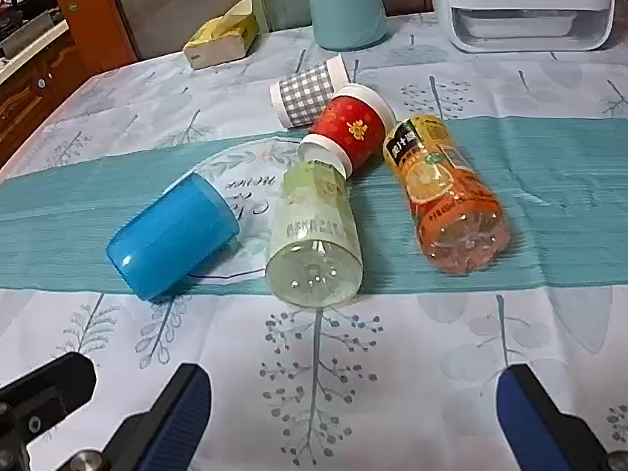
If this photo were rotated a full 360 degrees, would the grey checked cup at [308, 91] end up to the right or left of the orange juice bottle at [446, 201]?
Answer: Left
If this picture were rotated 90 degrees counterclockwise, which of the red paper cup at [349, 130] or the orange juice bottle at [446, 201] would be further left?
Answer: The red paper cup
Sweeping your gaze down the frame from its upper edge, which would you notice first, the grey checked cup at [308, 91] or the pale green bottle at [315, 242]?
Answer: The grey checked cup
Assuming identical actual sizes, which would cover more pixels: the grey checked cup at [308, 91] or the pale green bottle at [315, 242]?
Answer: The pale green bottle
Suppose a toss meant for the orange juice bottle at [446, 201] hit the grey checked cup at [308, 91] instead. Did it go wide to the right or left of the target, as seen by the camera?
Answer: Left
